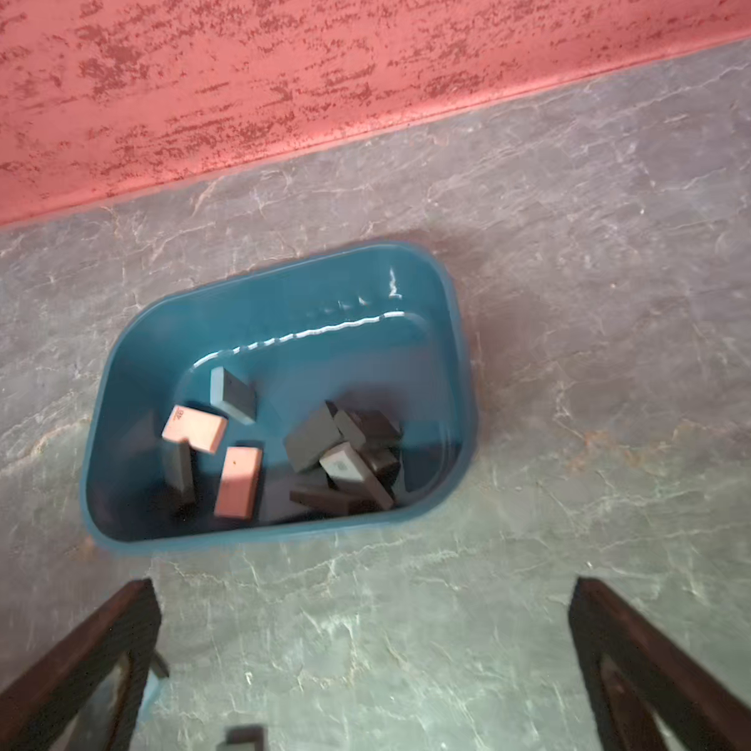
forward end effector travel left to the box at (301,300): 23.6 cm.
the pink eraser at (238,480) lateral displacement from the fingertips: Left 8.7 cm.
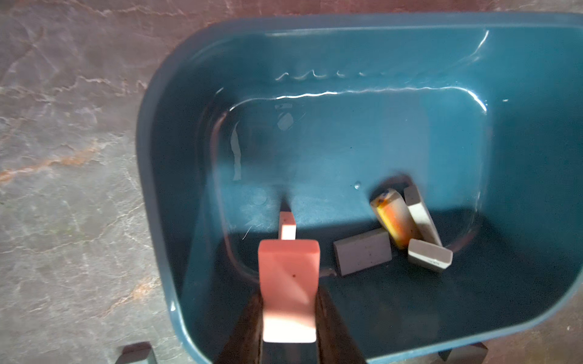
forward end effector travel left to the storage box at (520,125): 8.6 cm.
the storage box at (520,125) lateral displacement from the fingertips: Right 16.7 cm.
